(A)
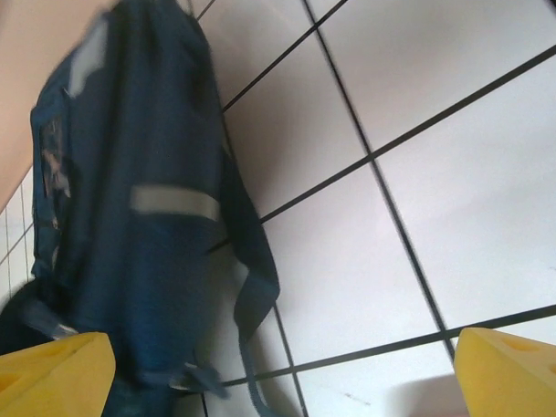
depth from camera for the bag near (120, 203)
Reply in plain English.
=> Around 184 mm.
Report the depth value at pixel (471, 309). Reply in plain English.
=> 167 mm.
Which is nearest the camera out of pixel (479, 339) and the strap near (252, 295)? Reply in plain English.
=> Pixel (479, 339), by the look of it.
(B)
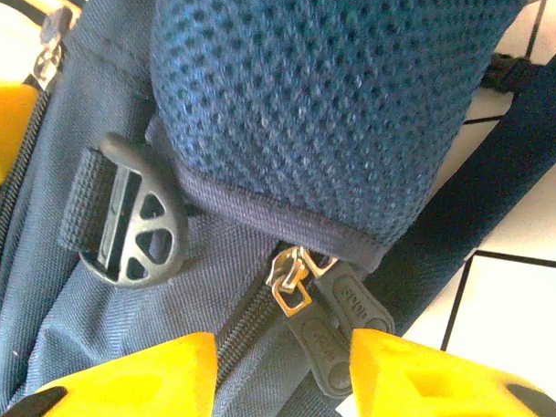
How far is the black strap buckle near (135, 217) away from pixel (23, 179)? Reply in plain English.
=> Estimated: 60 mm.
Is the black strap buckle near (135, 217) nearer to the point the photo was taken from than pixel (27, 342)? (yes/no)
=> yes
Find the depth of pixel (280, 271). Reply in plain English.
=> It's about 93 mm away.
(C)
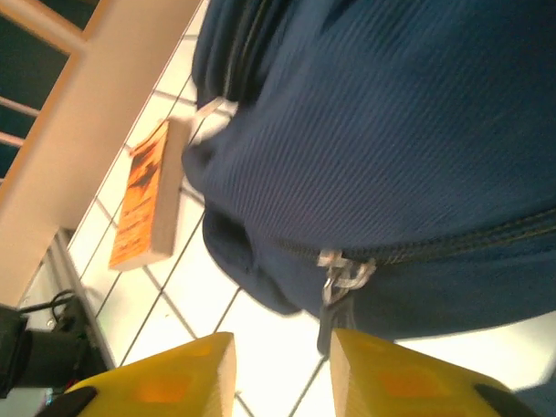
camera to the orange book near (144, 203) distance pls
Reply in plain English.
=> That's 418 mm.
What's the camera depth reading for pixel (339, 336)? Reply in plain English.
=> Looks like 84 mm.
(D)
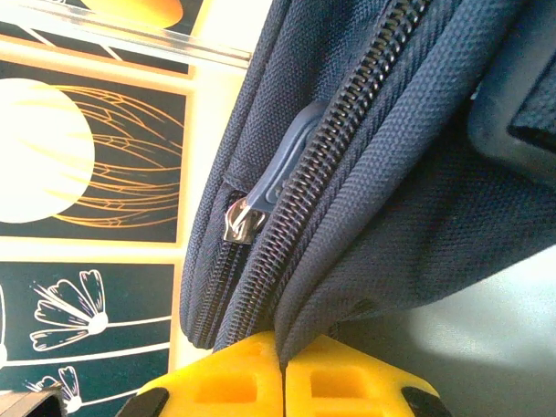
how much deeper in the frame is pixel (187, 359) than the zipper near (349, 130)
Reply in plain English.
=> Roughly 652 mm farther from the camera.
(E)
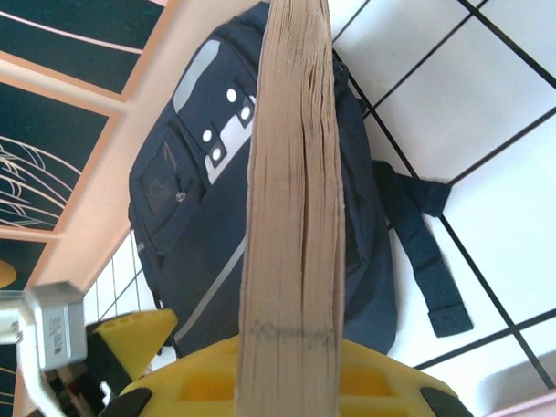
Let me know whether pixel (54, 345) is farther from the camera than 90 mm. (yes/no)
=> yes
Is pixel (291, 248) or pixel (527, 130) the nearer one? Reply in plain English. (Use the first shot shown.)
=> That would be pixel (527, 130).
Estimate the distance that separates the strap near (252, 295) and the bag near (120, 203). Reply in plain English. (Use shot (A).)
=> 114 mm or so.
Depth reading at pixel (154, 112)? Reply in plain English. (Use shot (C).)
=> The camera is 556 mm from pixel (154, 112).
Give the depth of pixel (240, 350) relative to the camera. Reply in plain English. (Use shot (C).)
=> Estimated at 276 mm.
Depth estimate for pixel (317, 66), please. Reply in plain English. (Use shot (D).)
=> It's about 88 mm away.
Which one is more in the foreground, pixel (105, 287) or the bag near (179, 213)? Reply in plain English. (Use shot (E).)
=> The bag near (179, 213) is closer.
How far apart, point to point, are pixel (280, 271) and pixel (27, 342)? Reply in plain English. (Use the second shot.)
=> Roughly 89 mm in a straight line.
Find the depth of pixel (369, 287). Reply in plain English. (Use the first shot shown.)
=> 200 mm, roughly.
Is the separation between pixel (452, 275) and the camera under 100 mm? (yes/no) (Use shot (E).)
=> no
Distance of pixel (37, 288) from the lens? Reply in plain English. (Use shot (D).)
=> The camera is 628 mm from pixel (37, 288).
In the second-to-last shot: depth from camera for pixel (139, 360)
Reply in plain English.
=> Close to 686 mm.
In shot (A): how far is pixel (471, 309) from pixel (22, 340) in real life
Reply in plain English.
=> Straight line: 232 mm.
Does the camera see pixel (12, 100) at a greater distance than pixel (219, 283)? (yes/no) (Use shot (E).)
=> yes
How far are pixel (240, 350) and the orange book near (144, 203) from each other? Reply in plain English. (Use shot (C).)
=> roughly 223 mm
